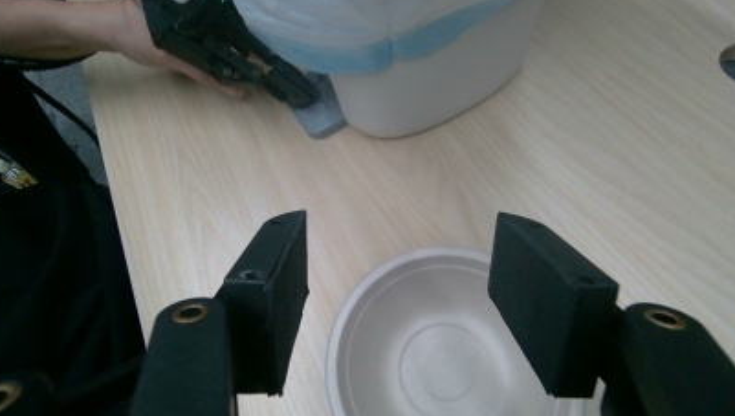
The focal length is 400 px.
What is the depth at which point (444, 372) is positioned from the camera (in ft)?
0.811

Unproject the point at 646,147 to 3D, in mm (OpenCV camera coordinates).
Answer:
(209, -45, 300)

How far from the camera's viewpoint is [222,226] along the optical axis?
31.5 centimetres

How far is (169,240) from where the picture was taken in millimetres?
316

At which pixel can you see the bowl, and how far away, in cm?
(449, 349), 25.3 cm

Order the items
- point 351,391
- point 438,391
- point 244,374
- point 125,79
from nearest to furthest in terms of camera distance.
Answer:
point 244,374 < point 351,391 < point 438,391 < point 125,79

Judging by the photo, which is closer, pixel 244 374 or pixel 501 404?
pixel 244 374

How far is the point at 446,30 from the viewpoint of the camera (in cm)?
23.6

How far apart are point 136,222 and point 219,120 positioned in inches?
4.58

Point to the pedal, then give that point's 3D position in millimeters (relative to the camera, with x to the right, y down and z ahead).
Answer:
[321,120], at (-39, -75, 339)

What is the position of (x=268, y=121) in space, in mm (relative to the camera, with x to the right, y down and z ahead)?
(-90, -78, 359)

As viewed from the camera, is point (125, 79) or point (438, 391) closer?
point (438, 391)

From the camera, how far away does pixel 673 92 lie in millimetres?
320

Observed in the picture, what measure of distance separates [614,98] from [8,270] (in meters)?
0.540

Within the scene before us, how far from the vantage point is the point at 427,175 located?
313 mm

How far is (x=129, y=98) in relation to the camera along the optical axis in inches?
15.63

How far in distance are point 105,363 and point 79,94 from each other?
1418 mm

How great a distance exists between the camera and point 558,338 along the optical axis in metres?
0.074

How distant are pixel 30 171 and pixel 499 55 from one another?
625 mm
